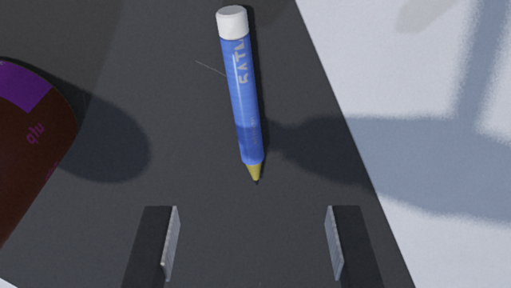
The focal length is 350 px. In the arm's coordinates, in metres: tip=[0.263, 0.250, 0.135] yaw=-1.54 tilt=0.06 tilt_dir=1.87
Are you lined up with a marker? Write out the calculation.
Marker: pixel (242, 85)
Where the gripper would land: (260, 101)
Error right in the picture ≈ -0.008 m
Error up in the picture ≈ 0.018 m
Picture right, in the arm's axes = (cos(yaw), sin(yaw)) = (cos(-1.54), sin(-1.54)) = (0.031, -1.000)
Picture up, in the arm's axes = (-sin(yaw), cos(yaw)) = (1.000, 0.031)
Move = error right · picture right + error up · picture up = -0.008 · (0.031, -1.000) + 0.018 · (1.000, 0.031) = (0.018, 0.009) m
Goal = tip + move = (0.263, 0.250) + (0.018, 0.009) = (0.281, 0.259) m
Distance to move = √(0.018² + 0.009²) = 0.02012 m
Lined up (within 0.02 m)? 0.02012 ≥ 0.02, so no
